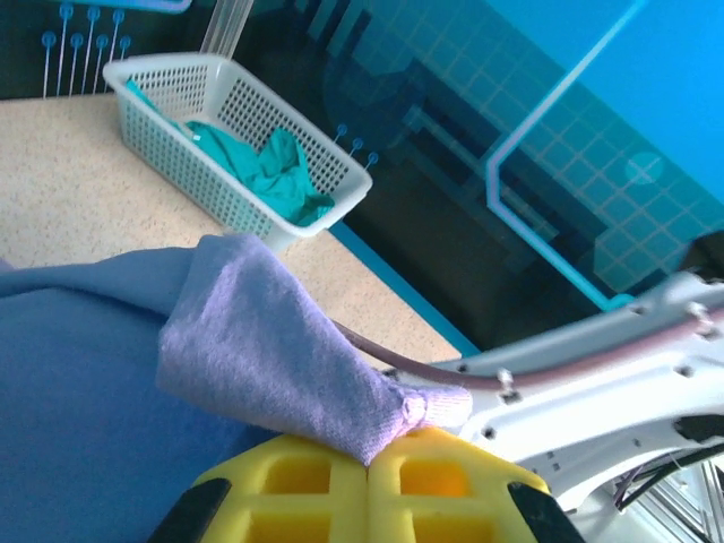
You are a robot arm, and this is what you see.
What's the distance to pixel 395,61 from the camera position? Pixel 395,61 sits about 66.6 centimetres away.
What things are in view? Basket, fabric, yellow gripper, speckled surface, white robot part
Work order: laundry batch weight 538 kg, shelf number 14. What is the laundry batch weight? 538 kg
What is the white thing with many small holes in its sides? It is a plastic basket.
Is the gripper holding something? Yes, the gripper is holding something.
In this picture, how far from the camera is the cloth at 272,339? 8.7 centimetres, roughly.
